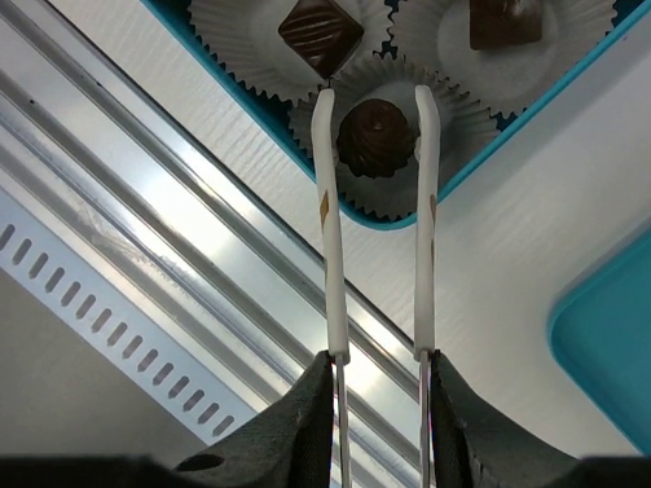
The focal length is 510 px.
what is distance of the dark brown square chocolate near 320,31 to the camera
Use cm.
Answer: 20.3 cm
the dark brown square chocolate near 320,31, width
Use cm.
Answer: 2.9 cm
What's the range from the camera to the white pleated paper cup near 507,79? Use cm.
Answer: 20.1 cm
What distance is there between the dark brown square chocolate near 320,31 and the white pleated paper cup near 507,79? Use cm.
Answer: 7.8 cm
